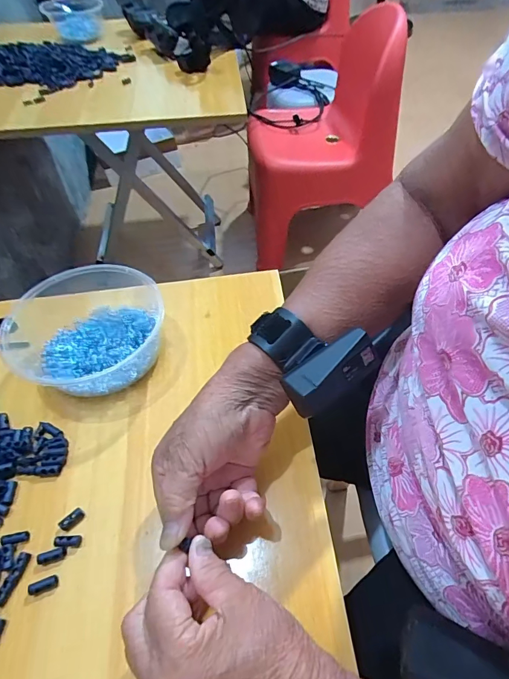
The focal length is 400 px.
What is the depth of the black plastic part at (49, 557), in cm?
30.3
